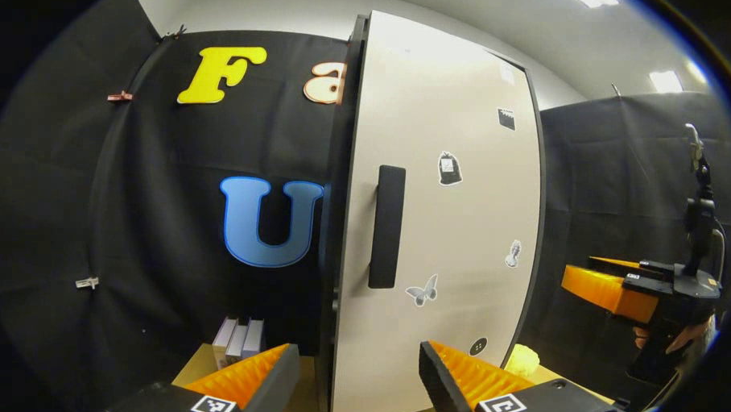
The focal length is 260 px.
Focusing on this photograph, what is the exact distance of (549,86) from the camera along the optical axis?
1.53 meters

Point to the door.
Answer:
[436, 206]

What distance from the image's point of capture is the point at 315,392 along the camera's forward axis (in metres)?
0.51

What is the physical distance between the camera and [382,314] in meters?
0.30

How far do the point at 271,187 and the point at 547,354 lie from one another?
1.51m

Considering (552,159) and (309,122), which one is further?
(552,159)

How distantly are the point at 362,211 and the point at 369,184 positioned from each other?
37mm

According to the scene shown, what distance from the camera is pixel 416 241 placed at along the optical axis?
0.32 metres

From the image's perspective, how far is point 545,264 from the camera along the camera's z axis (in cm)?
102.5

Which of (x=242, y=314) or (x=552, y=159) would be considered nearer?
(x=242, y=314)

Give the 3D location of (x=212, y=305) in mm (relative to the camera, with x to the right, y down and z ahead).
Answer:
(-487, 349, 655)

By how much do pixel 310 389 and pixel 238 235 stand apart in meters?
0.55

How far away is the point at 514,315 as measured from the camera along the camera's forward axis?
385 mm

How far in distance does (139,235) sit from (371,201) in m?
0.79

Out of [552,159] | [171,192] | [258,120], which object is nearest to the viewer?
[171,192]

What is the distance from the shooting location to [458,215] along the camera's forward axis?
1.105ft

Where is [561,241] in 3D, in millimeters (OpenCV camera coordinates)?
(962, 172, 984)

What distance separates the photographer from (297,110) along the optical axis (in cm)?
79.7
